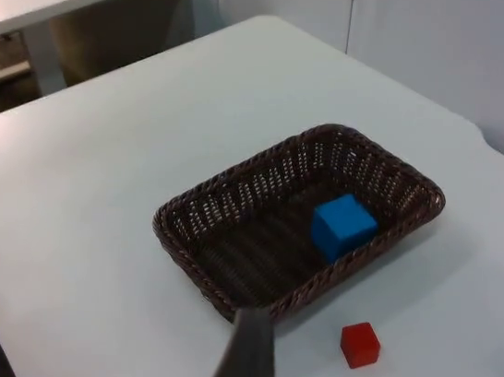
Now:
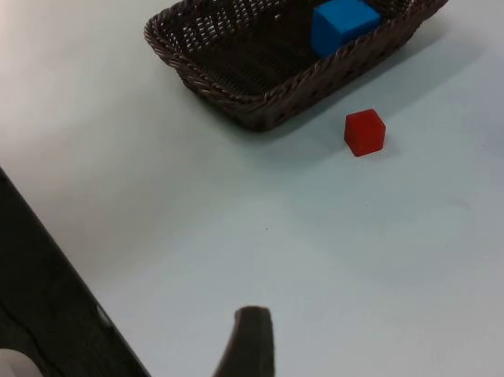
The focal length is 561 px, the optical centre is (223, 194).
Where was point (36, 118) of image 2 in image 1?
[42, 295]
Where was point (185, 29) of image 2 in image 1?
[191, 214]
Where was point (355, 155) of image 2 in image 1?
[350, 366]
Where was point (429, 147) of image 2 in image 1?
[423, 363]
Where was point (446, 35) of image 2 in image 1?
[441, 229]
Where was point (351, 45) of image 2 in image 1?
[349, 258]
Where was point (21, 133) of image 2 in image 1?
[26, 312]
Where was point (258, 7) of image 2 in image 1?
[262, 190]
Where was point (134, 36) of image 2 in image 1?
[143, 204]
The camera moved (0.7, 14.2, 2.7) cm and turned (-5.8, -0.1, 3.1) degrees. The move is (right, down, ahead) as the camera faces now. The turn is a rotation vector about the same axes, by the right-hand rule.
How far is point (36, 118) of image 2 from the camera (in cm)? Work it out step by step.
Match in image 1: (42, 295)
Lens distortion: small
Without the rotation = (42, 295) rotated by (5.8, 0.1, -3.1) degrees = (50, 247)
Parallax in y = 247 - 118 = 129 px
Pixels from centre = 247 - 194 = 53 px
Depth = (focal length × move down - pixels from centre × move ahead) / parallax = (561 × 14.2 - 53 × 2.7) / 129 = (7966.2 - 143.1) / 129 = 7823.1 / 129 = 60.6 cm
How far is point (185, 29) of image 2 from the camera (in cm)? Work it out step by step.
Match in image 1: (191, 214)
Lens distortion: small
Without the rotation = (191, 214) rotated by (5.8, 0.1, -3.1) degrees = (192, 159)
Parallax in y = 159 - 29 = 130 px
Pixels from centre = 159 - 194 = -35 px
Depth = (focal length × move down - pixels from centre × move ahead) / parallax = (561 × 14.2 - (-35) × 2.7) / 130 = (7966.2 - (-94.5)) / 130 = 8060.7 / 130 = 62.0 cm
